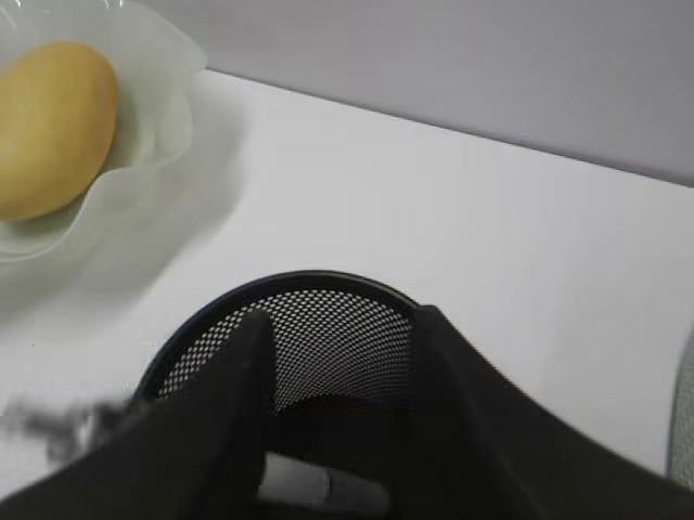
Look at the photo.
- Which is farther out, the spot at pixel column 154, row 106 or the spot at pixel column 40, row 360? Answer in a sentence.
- The spot at pixel column 154, row 106 is the more distant one.
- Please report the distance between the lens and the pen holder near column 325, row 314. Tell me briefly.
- 16.2 centimetres.
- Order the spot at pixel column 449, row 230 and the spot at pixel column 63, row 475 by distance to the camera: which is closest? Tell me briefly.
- Should be the spot at pixel column 63, row 475.
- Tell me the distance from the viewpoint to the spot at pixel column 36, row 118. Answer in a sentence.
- The spot at pixel column 36, row 118 sits about 26.0 centimetres away.
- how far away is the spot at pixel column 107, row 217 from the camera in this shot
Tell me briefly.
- About 24.5 centimetres from the camera.
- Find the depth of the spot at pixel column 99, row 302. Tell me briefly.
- About 23.4 centimetres from the camera.
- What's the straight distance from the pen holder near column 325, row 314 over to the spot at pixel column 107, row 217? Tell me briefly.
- Roughly 13.7 centimetres in a straight line.
